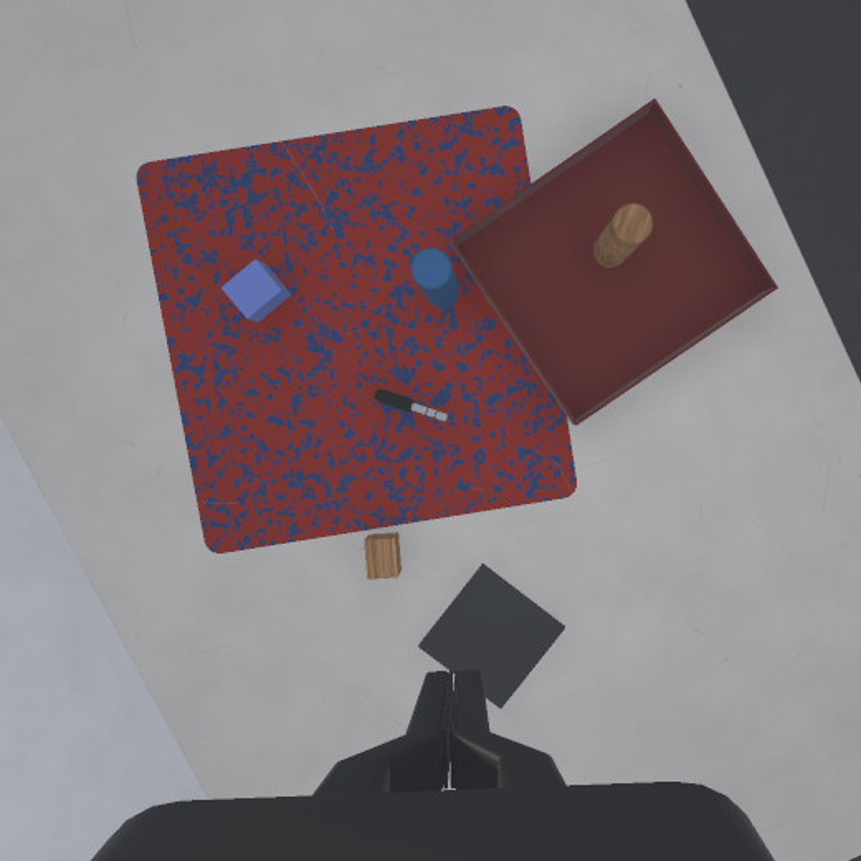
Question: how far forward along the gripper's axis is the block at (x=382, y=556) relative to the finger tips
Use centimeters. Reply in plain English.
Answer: For the fingertips to be even with the block at (x=382, y=556), the arm must advance 29.3 centimeters.

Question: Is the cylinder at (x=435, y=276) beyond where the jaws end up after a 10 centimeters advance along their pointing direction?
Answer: Yes.

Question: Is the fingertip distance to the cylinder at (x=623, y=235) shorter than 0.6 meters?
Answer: Yes.

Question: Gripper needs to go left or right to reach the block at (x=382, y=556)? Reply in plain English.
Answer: To grasp the block at (x=382, y=556), the jaws have to slide left.

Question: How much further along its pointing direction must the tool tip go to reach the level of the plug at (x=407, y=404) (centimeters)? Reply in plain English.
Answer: The plug at (x=407, y=404) lies ahead of the gripper tips, along the gripper axis, by 30.0 centimeters.

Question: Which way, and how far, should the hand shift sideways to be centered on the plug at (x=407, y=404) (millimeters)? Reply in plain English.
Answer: The TCP must translate sideways to align with the plug at (x=407, y=404), by 53 millimeters left.

